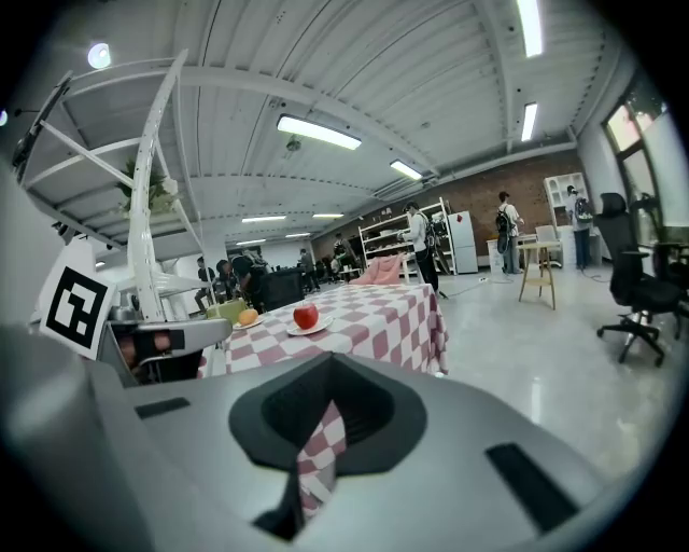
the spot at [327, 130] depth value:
158cm.
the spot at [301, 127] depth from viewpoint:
143cm.
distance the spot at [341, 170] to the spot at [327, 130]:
171cm.
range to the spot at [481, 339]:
117cm.
